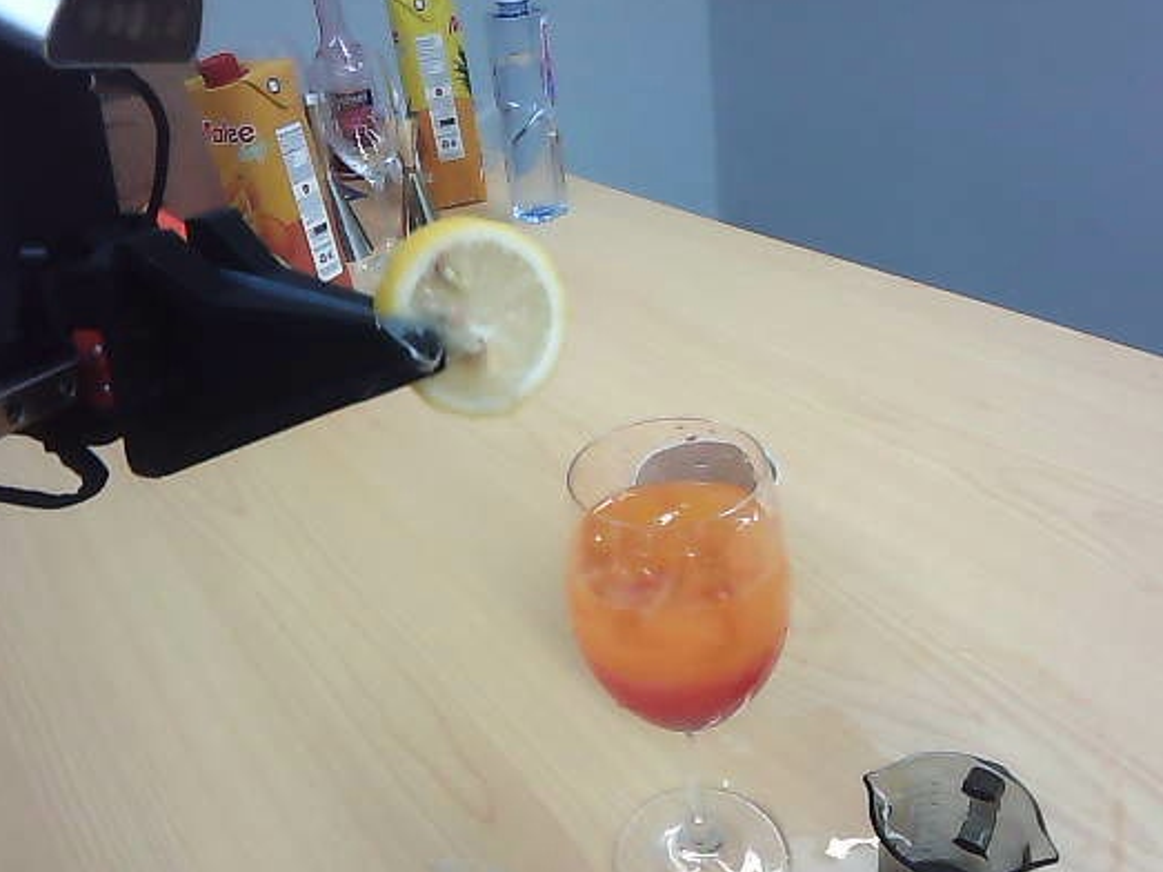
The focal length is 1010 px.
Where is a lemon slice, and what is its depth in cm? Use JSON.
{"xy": [472, 281], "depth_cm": 27.4}
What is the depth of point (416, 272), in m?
0.27
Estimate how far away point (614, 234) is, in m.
1.04
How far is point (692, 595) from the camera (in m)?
0.31
